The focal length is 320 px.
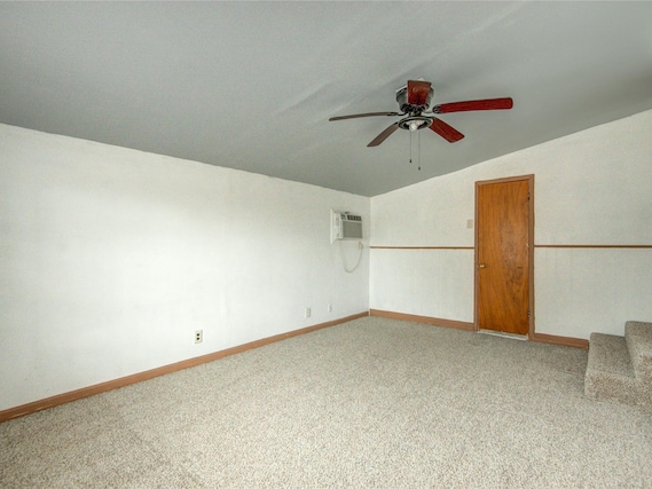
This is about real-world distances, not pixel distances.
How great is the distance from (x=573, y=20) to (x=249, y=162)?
2.77m

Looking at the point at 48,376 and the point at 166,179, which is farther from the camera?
the point at 166,179

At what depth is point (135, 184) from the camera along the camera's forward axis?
286 cm

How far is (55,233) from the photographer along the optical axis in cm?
245

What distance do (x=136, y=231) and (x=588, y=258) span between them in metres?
4.70

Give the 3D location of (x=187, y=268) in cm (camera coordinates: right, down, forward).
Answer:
(-134, 23, 319)

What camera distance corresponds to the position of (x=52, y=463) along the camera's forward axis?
1803mm

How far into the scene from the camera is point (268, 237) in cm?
396

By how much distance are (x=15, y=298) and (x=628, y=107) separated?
5474mm

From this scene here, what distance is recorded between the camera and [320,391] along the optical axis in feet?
8.56

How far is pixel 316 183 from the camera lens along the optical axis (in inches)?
176

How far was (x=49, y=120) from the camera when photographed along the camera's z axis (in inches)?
88.9

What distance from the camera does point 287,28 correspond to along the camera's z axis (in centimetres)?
164

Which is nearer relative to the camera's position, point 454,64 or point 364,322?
point 454,64

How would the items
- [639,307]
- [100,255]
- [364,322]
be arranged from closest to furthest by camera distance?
1. [100,255]
2. [639,307]
3. [364,322]

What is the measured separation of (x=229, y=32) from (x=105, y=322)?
2365 mm

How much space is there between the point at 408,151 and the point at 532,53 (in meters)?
1.65

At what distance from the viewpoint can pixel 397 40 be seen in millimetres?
1835

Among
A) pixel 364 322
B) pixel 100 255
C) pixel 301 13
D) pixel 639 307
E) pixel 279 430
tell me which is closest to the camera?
pixel 301 13

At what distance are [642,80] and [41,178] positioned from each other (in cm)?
479

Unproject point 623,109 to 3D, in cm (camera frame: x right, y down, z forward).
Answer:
(300, -136, 318)

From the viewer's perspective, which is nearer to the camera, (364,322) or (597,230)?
(597,230)

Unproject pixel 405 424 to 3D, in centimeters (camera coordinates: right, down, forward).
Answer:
(52, 117, 209)
